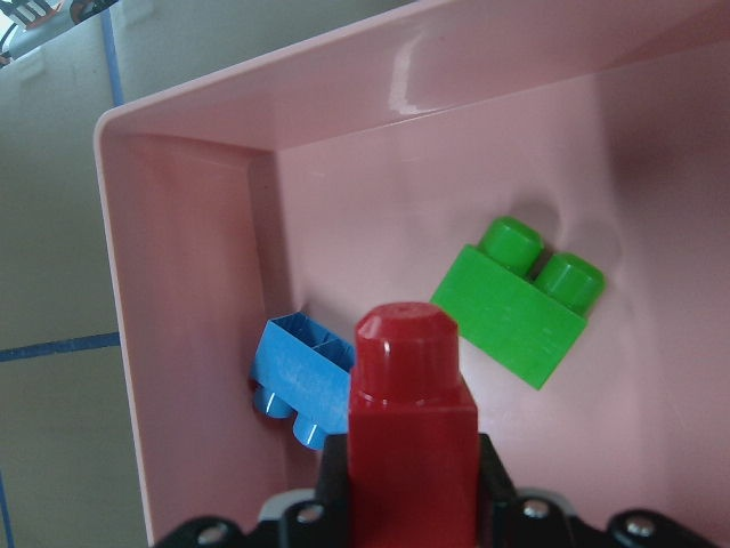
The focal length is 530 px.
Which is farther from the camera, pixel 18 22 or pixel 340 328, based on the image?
pixel 18 22

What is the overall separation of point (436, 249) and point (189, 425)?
0.526 feet

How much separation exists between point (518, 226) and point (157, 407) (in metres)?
0.195

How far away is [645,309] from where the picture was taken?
244 mm

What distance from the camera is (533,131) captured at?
259 mm

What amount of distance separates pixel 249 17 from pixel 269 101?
4.83 inches

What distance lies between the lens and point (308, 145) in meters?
0.313

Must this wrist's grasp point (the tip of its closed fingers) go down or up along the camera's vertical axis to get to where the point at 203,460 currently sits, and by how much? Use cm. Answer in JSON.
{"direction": "down", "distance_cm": 4.2}

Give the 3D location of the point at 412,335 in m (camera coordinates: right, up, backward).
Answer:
(0.011, -0.015, -0.133)

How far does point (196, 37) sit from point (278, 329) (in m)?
0.205

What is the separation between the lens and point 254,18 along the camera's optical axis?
0.327 metres

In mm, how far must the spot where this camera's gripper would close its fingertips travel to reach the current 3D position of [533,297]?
106

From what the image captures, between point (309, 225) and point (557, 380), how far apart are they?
0.162 meters

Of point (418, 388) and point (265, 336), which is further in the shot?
point (265, 336)

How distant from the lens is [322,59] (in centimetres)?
20.6

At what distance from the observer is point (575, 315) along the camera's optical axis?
0.226 metres

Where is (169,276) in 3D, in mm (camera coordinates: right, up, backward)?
(-103, -1, -277)

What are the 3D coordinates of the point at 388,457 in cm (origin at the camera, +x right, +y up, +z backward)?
(0.5, -4.5, -13.0)

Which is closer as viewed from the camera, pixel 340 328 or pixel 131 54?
pixel 340 328

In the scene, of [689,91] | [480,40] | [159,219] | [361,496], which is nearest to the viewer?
[361,496]

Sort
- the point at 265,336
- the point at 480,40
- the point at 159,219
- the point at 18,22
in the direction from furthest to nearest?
the point at 18,22
the point at 265,336
the point at 159,219
the point at 480,40

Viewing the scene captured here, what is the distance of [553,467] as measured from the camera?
0.880 ft

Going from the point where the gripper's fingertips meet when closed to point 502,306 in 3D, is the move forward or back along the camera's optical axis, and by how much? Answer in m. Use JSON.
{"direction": "forward", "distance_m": 0.078}

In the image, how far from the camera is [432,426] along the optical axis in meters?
0.130

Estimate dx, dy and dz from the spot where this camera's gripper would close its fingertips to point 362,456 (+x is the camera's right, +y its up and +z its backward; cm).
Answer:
(-1.3, 1.3, 3.1)

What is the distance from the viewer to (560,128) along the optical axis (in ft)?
0.832

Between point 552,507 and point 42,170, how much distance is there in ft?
1.491
